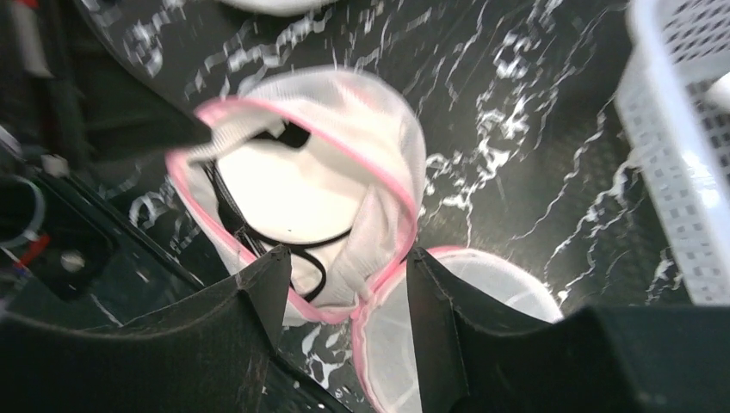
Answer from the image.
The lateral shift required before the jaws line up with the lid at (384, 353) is 2.2 centimetres right.
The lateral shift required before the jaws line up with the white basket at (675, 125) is 18.1 centimetres right.
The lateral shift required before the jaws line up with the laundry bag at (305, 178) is 3.4 centimetres left.
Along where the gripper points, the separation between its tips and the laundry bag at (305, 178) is 10.7 centimetres.
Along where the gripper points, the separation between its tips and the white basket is 8.3 centimetres.
